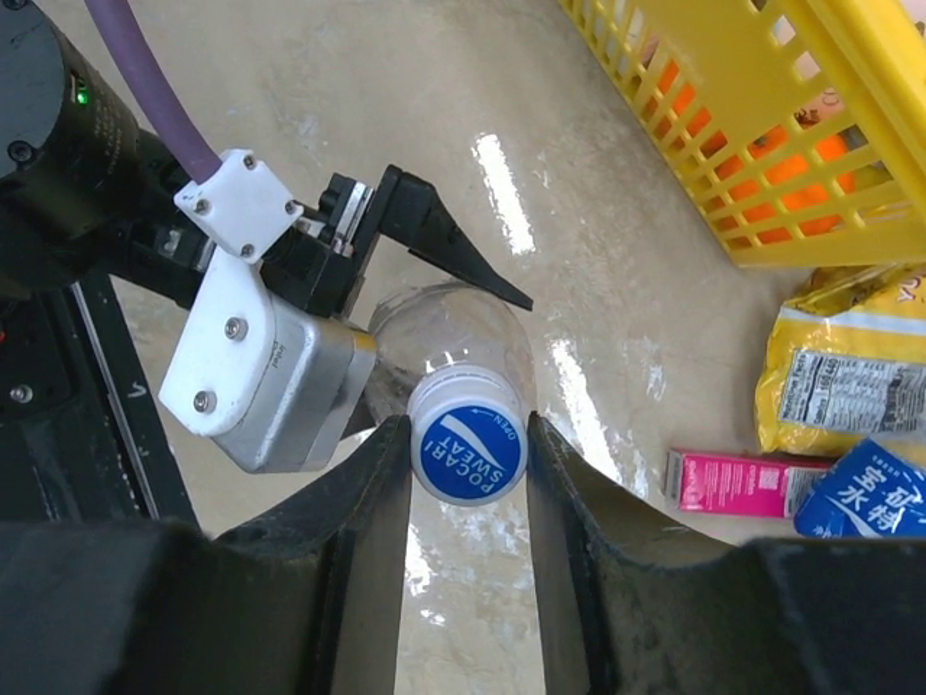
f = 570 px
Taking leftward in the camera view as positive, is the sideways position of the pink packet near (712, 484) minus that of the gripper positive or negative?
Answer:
negative
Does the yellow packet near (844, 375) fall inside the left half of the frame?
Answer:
no
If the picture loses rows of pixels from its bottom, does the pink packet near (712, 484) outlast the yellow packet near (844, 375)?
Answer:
no
